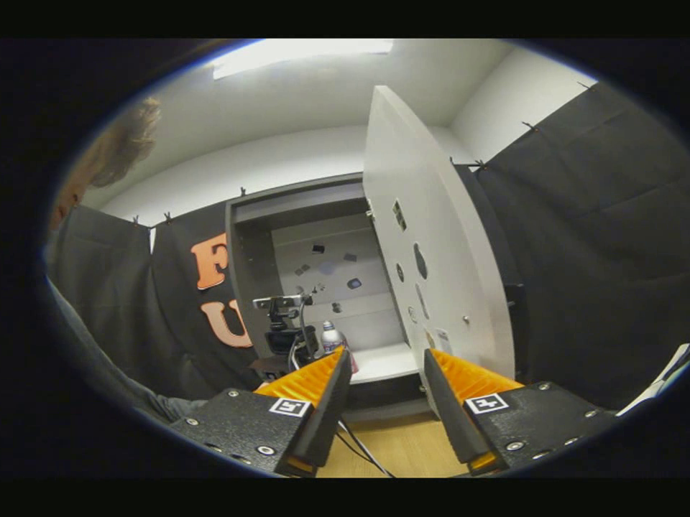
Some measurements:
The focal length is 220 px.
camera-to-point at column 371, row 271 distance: 91.7 centimetres.
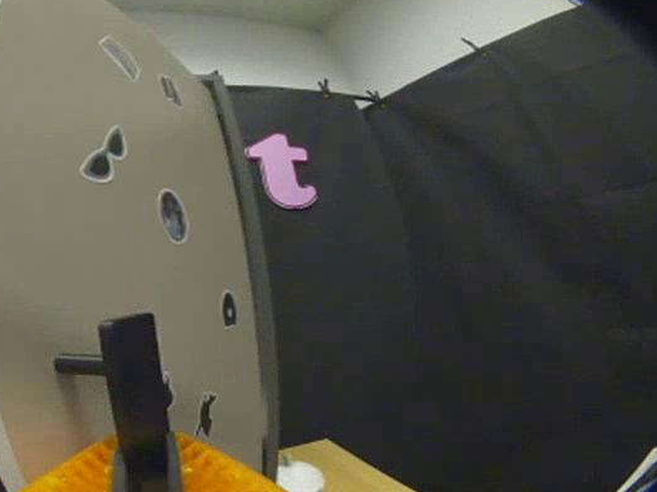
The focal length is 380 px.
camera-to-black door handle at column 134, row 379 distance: 10.5 centimetres.
